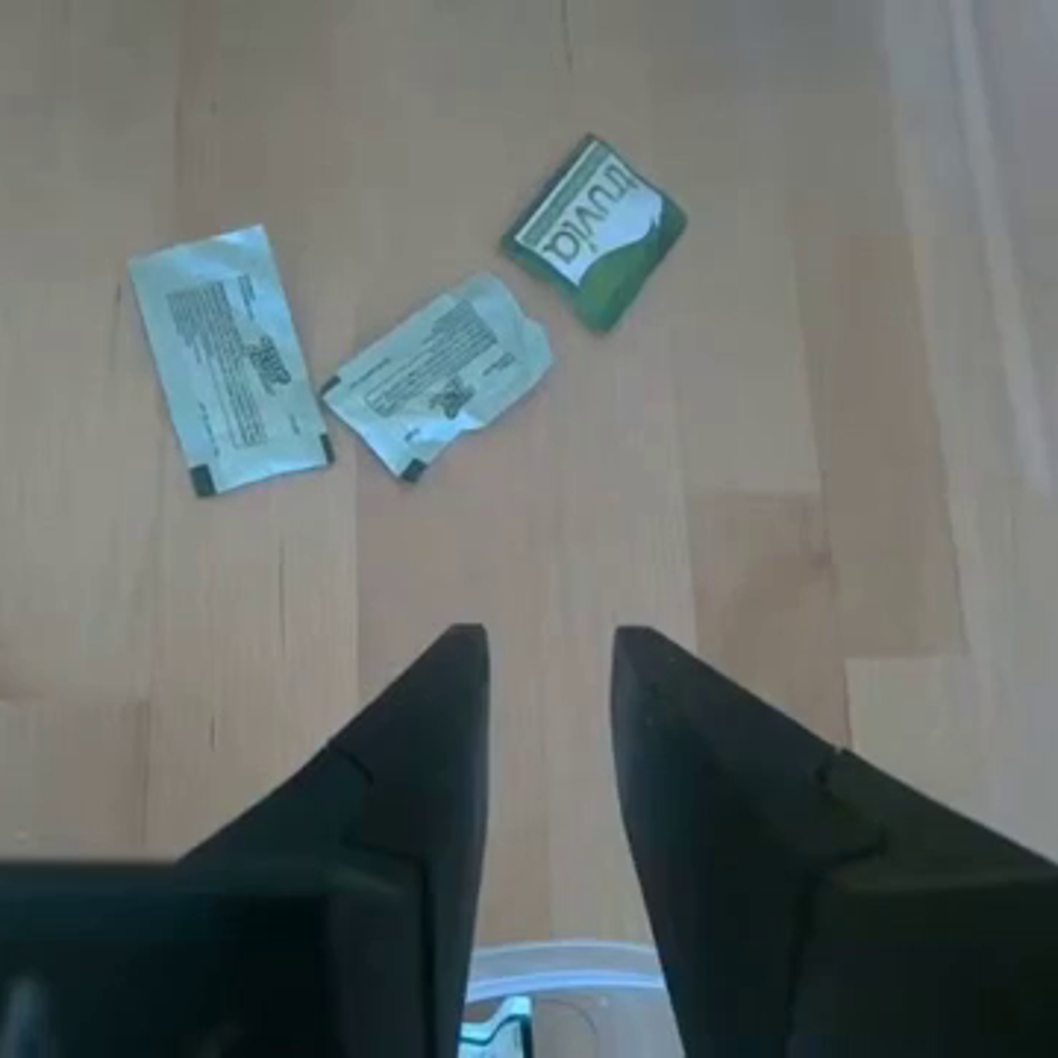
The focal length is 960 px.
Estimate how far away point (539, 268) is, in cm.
26.8
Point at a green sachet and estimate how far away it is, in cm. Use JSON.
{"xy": [595, 233], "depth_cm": 27.5}
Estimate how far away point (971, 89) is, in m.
0.345
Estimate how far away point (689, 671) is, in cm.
9.0
